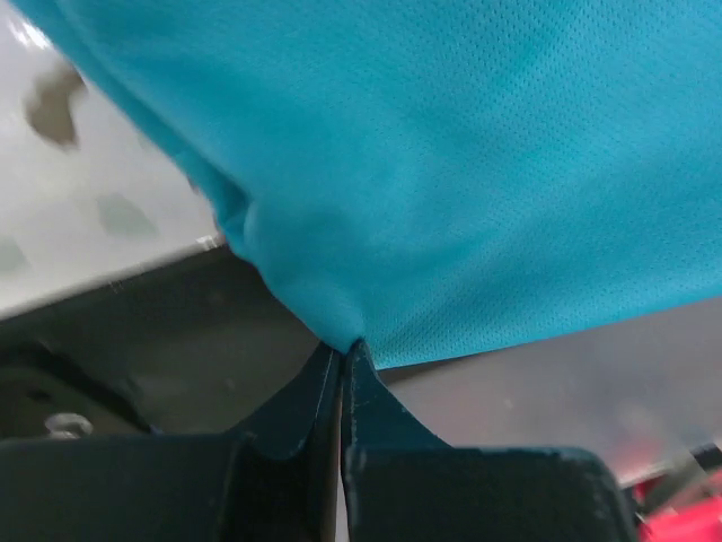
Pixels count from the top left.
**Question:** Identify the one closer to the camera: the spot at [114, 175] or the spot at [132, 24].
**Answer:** The spot at [132, 24]

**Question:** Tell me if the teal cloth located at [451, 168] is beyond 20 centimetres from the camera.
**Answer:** No

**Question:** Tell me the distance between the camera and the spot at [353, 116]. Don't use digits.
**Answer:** Eleven centimetres

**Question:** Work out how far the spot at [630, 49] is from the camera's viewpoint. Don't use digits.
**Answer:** Eleven centimetres

